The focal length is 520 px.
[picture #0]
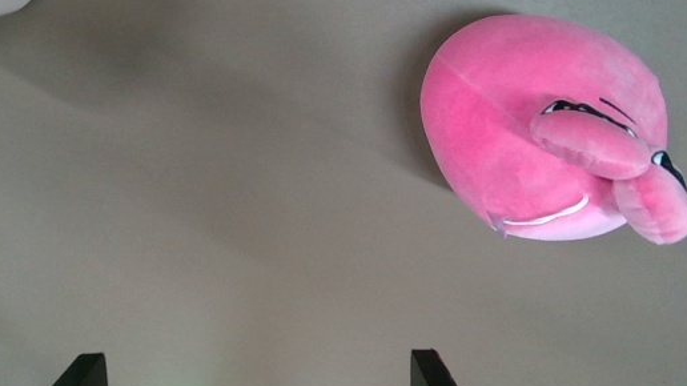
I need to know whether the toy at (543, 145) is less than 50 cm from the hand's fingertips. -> Yep
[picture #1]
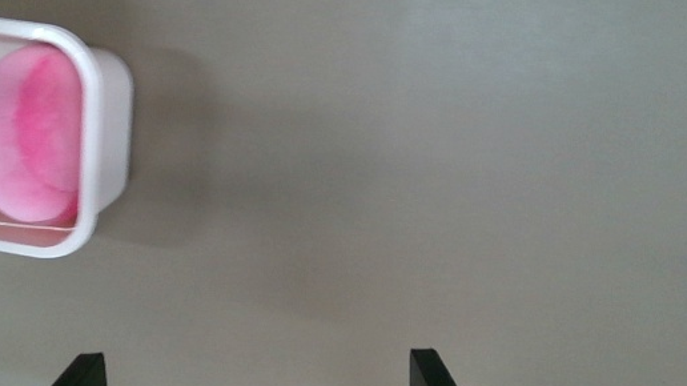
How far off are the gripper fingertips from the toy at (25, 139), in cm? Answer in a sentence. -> The toy at (25, 139) is 44.0 cm away.
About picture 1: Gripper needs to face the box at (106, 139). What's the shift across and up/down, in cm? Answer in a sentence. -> Move 18.2 cm to the left and 5.1 cm up to align with the box at (106, 139).
